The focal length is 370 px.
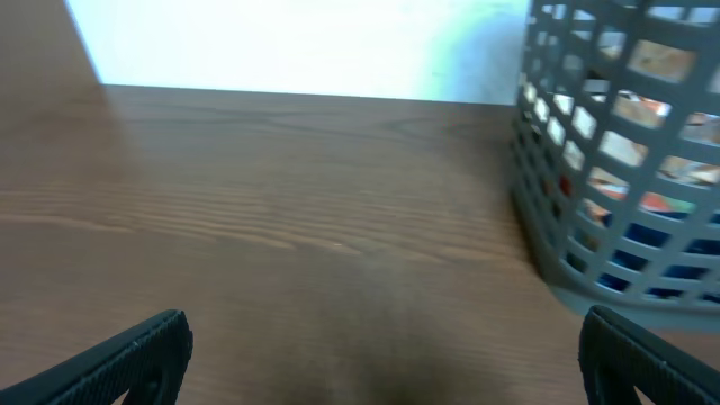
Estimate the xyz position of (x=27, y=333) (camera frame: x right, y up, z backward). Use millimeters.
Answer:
(-241, -94, -261)

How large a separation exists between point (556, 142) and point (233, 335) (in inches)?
10.53

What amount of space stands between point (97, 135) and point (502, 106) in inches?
23.58

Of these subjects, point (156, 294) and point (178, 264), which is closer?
point (156, 294)

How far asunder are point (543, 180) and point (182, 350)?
0.884 feet

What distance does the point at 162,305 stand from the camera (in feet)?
0.921

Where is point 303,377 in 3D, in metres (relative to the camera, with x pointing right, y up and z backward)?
(-0.039, -0.114, -0.238)

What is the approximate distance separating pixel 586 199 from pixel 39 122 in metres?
0.691

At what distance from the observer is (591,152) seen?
205 mm

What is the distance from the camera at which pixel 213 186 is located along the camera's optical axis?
0.405 meters

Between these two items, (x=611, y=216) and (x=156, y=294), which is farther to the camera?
(x=156, y=294)

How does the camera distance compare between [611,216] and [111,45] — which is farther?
[111,45]

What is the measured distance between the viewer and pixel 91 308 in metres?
0.277

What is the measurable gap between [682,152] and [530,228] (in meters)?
0.167

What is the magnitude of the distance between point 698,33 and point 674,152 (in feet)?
0.170

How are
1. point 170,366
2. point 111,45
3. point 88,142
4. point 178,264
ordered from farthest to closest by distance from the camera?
1. point 111,45
2. point 88,142
3. point 178,264
4. point 170,366

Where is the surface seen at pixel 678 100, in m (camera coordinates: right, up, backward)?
(0.137, 0.044, -0.156)

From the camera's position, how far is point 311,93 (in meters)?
0.616

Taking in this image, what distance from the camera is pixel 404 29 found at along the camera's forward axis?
1.759ft

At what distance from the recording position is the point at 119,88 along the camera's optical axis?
0.633 metres

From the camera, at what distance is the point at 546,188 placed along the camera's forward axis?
0.278 meters

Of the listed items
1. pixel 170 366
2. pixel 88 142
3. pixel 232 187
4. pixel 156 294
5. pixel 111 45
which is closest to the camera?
pixel 170 366

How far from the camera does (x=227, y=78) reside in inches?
24.33
